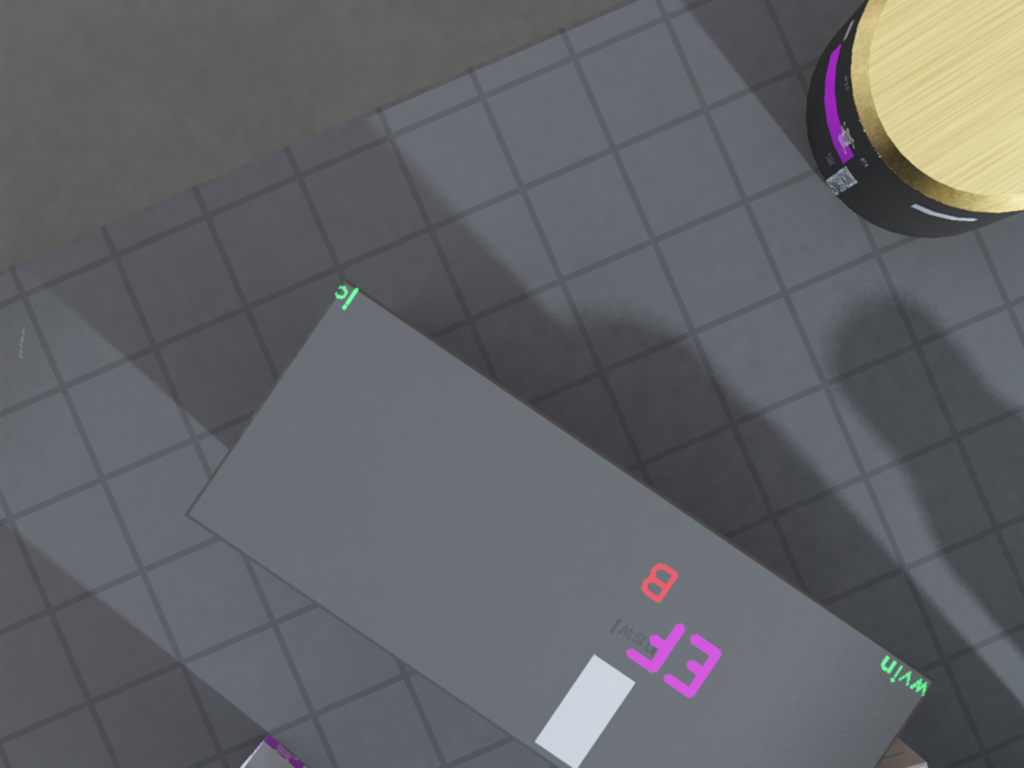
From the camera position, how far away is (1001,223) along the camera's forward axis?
76.5 centimetres

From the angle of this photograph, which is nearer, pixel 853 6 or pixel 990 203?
pixel 990 203

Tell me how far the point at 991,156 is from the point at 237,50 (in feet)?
2.830

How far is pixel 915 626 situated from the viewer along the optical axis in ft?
2.505

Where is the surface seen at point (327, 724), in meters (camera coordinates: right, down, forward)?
(-0.056, 0.102, 0.763)

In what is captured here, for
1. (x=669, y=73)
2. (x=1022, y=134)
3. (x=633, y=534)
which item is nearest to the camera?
(x=633, y=534)

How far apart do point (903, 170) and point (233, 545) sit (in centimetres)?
20.9

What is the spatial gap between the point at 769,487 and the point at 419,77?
0.737m

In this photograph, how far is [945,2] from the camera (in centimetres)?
65.5

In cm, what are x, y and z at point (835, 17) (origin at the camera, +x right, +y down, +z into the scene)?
(9.8, -11.1, 76.5)

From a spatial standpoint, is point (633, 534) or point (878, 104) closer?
point (633, 534)

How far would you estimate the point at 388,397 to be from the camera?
56.4cm

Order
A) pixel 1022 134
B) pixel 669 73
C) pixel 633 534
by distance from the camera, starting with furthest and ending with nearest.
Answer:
pixel 669 73, pixel 1022 134, pixel 633 534

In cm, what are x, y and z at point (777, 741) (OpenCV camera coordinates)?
(5.9, 7.9, 56.3)

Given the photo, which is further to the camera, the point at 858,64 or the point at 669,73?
the point at 669,73

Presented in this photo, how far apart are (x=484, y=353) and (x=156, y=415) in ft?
0.330

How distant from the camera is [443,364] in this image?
1.849 feet

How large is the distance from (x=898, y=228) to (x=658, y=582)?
0.218m

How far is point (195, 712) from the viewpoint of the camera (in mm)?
763

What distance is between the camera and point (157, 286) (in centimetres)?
76.4

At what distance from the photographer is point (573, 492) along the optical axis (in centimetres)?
56.3

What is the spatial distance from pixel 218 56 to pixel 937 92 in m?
0.859

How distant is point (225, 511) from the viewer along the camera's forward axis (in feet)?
1.848
